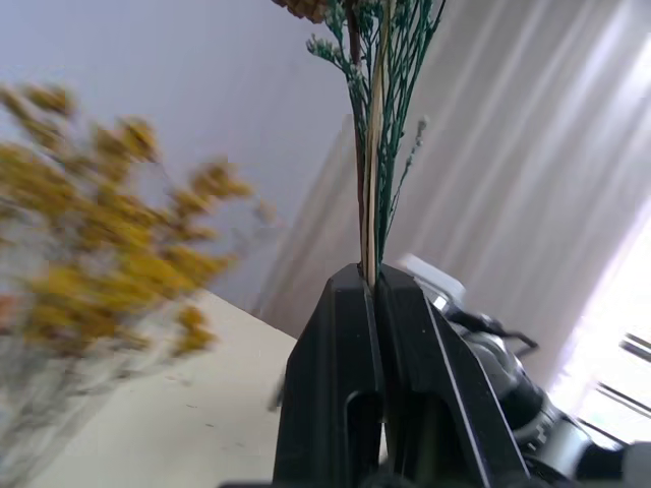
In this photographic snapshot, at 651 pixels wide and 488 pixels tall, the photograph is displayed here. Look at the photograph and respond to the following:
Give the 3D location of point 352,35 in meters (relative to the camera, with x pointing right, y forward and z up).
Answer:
(0.006, 0.088, 0.047)

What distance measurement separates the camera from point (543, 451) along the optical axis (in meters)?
0.327

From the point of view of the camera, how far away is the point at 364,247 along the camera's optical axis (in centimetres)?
9.1

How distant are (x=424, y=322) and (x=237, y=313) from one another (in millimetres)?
684

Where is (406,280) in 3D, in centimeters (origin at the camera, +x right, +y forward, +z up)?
(1.7, 8.4, -0.7)

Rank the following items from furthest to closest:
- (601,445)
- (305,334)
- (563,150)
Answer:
(563,150) → (601,445) → (305,334)

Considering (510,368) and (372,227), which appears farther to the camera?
(510,368)

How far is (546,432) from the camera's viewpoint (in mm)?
333

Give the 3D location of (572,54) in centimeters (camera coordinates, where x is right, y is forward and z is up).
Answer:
(81.4, 130.5, 64.0)

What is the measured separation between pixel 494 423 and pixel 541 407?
1.119 feet

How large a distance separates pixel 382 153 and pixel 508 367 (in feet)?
0.991

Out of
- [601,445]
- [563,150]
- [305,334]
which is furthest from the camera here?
[563,150]

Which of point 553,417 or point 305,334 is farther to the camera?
point 553,417

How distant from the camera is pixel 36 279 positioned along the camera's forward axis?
0.550ft

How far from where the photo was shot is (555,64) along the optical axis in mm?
1318

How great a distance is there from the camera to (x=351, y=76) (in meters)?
0.089

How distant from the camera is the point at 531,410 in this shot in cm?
33.7

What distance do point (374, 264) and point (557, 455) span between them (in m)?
0.341

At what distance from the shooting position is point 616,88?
1.281 m

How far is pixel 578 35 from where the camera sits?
1.299m

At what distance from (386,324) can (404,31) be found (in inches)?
2.57

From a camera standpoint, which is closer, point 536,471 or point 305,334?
point 305,334
